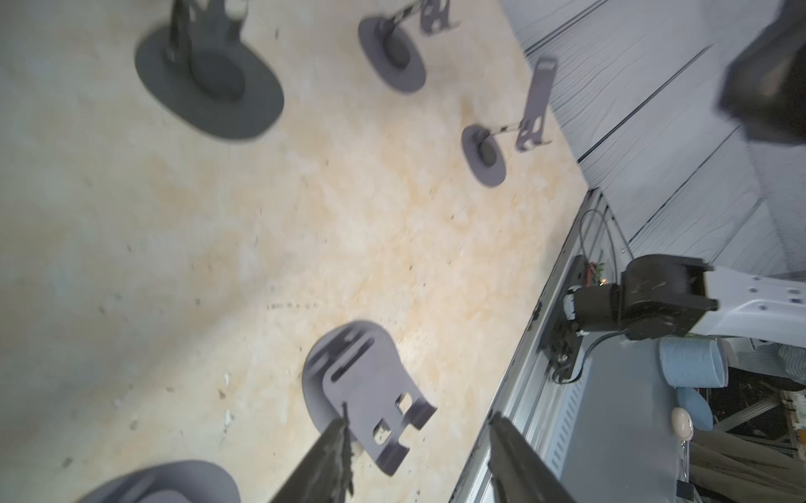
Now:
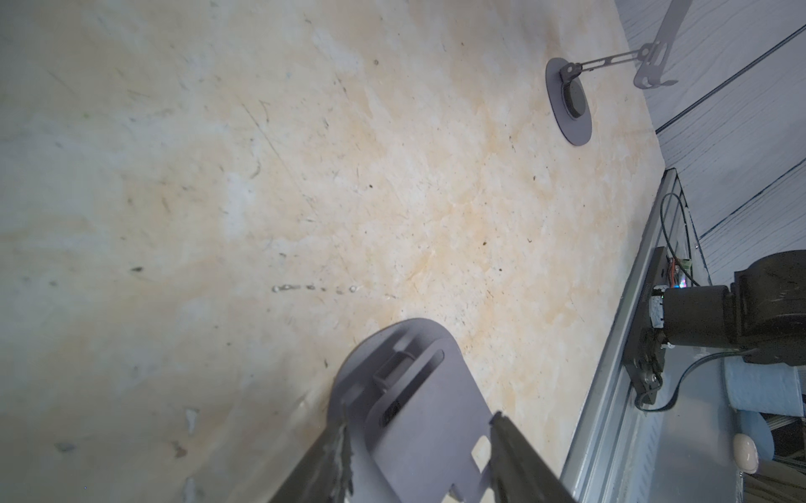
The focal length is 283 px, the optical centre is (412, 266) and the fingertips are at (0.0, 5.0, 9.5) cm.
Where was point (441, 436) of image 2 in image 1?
[373, 389]
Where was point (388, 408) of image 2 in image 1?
[336, 371]
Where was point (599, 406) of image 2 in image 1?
[517, 380]
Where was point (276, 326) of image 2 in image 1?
[270, 328]
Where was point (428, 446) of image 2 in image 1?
[364, 394]
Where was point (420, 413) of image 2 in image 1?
[358, 375]
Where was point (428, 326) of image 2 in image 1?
[367, 325]
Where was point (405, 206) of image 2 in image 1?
[349, 250]
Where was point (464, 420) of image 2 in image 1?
[390, 381]
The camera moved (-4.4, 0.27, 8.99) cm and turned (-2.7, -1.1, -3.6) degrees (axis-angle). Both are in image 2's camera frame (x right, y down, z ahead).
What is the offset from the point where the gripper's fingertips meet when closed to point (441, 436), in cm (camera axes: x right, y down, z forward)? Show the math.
Match in image 1: (373, 389)
Lens distortion: small
Corrected for the turn = (373, 389) rotated by (2.7, 1.1, 3.6) degrees = (372, 371)
Shift in x = 372 - 441 = -69 px
Pixels from centre = 372 - 412 = -40 px
Depth = (focal length * move right - pixels from centre * move ahead) / shift = (283 * (-4.4) - (-40) * 8.99) / (-69) = (-1245.2 - (-359.6)) / (-69) = -885.6 / (-69) = 12.8 cm
Right of the camera ~ 1.3 cm
Down from the camera ~ 7.2 cm
From the fingertips = (right, down, depth) - fingertips = (1.3, 7.2, 12.8) - (0.0, 5.0, 9.5) = (1.3, 2.2, 3.3) cm
If I closed now, would that point be between the fingertips? no
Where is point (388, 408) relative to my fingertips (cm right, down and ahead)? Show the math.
Match in image 1: (336, 371)
Lens distortion: small
Corrected for the turn = (336, 371) rotated by (2.7, 1.1, 3.6) degrees = (337, 351)
Shift in y = 351 - 408 = -57 px
Pixels from centre = 351 - 266 = 85 px
Depth = (focal length * move down - pixels from centre * move ahead) / shift = (283 * 0.27 - 85 * 8.99) / (-57) = (76.41 - 764.15) / (-57) = -687.74 / (-57) = 12.1 cm
Right of the camera ~ -1.0 cm
Down from the camera ~ 5.7 cm
From the fingertips = (right, down, depth) - fingertips = (-1.0, 5.7, 12.1) - (0.0, 5.0, 9.5) = (-1.0, 0.7, 2.6) cm
If I closed now, would that point be between the fingertips? no
